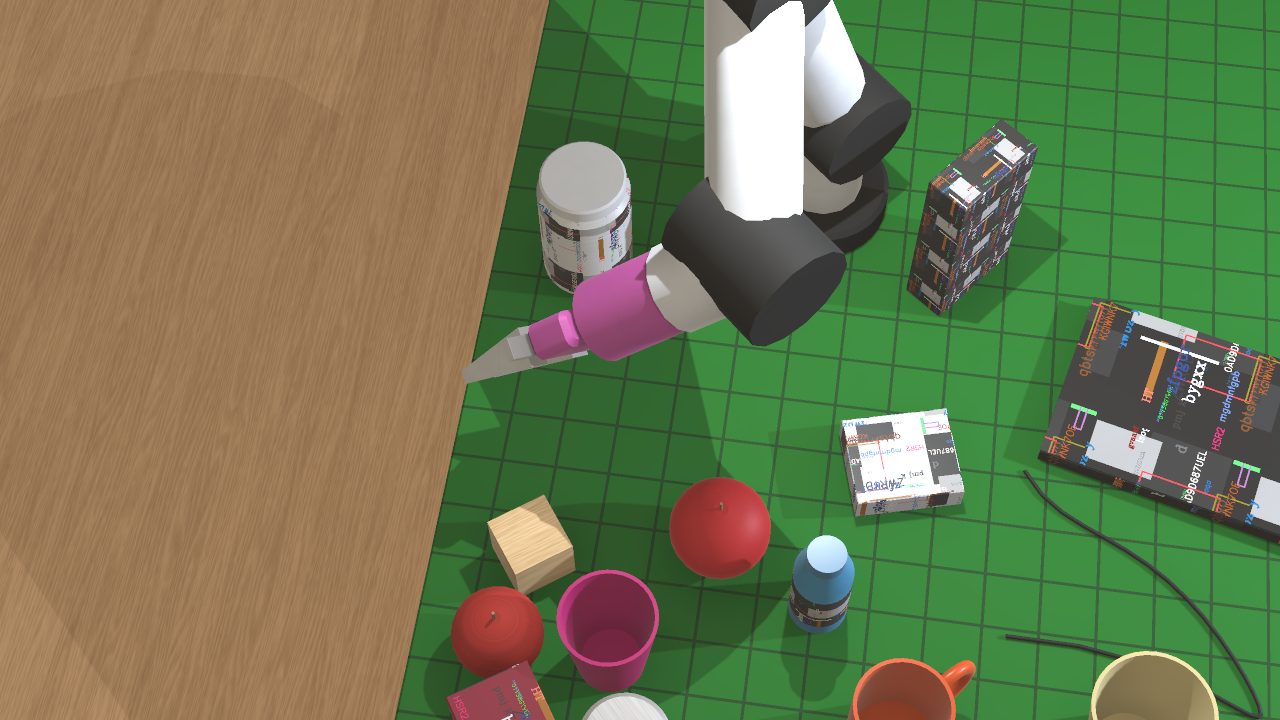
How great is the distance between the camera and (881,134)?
1.548 m

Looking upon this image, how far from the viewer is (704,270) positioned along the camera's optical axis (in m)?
1.325

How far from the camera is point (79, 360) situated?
2.593m

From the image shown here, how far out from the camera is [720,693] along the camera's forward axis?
4.859 ft

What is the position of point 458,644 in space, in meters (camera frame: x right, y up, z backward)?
(-0.137, -0.215, -1.452)

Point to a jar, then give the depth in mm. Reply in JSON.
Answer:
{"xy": [583, 213], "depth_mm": 1536}

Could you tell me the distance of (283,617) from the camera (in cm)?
241.4

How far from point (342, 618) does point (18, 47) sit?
1051mm

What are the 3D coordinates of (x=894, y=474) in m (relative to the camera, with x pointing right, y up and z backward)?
(0.204, -0.092, -1.539)

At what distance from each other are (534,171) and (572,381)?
215 mm

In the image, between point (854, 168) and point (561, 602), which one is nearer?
point (561, 602)

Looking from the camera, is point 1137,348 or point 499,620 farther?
point 1137,348

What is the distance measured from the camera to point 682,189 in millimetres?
1701

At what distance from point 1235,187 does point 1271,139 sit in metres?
0.064

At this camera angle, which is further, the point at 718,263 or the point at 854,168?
the point at 854,168

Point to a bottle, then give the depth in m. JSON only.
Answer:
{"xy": [821, 585], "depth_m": 1.430}

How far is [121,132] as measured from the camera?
2.770 metres

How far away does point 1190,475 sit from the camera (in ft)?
5.074

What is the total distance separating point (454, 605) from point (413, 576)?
934mm
